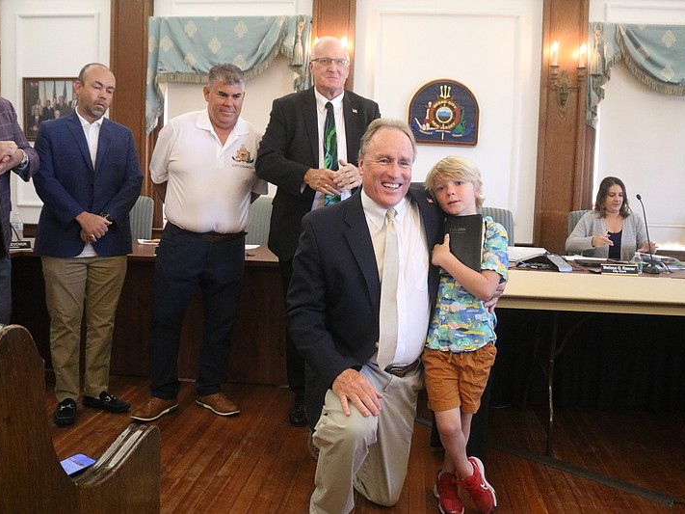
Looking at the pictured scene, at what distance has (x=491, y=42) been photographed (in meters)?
5.07

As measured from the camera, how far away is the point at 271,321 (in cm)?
323

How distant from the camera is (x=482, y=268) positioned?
6.48 feet

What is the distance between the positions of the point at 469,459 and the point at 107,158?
198 centimetres

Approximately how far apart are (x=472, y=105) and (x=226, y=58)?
2068 millimetres

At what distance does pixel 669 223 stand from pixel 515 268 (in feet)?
9.14

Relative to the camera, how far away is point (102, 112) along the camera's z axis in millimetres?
2794

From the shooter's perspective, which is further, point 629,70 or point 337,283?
point 629,70

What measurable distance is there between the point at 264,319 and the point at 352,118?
116 cm

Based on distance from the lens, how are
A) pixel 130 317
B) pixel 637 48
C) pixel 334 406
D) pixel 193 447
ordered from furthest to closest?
pixel 637 48 > pixel 130 317 > pixel 193 447 > pixel 334 406

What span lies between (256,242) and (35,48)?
2.92 metres

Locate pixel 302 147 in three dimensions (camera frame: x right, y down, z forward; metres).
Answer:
(-0.17, -0.47, 2.67)

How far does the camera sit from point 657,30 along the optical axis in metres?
4.88

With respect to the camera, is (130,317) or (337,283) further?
(130,317)

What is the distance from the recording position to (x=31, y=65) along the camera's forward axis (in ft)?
18.2

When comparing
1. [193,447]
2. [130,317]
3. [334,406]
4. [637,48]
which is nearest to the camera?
[334,406]

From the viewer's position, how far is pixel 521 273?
2.82 meters

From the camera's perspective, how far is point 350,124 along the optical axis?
8.75ft

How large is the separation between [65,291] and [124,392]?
26.8 inches

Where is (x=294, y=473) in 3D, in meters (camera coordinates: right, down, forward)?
(-0.18, 0.81, 2.34)

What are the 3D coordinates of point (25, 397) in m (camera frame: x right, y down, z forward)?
(-0.34, 0.15, 0.67)

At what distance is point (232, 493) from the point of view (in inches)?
85.9

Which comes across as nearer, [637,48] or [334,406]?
[334,406]
